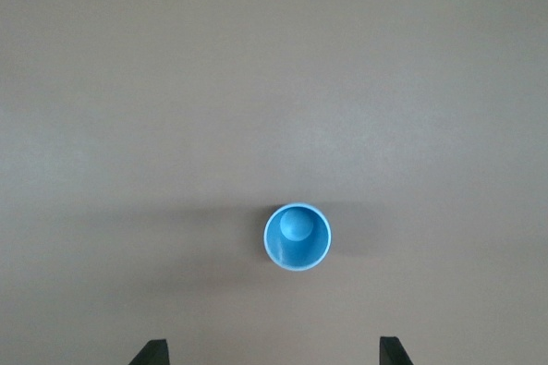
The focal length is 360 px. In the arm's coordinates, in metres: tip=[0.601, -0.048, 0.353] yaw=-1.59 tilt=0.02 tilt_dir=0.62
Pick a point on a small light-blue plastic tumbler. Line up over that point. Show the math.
Small light-blue plastic tumbler: at (297, 236)
Going straight down, the gripper lands at: (290, 231)
Gap right in the picture ≈ 0.008 m
Gap up in the picture ≈ -0.008 m
Picture right, in the arm's axes = (cos(yaw), sin(yaw)) = (cos(-1.59), sin(-1.59)) = (-0.019, -1.000)
Picture up, in the arm's axes = (-sin(yaw), cos(yaw)) = (1.000, -0.019)
Move = gap right × picture right + gap up × picture up = 0.008 × (-0.019, -1.000) + (-0.008) × (1.000, -0.019) = (-0.008, -0.008) m
Target = tip + move = (0.601, -0.048) + (-0.008, -0.008) = (0.593, -0.056) m
Length of the move = √((-0.008)² + (-0.008)²) = 0.011 m
Lined up already (within 0.02 m)? 0.011 < 0.02, so yes
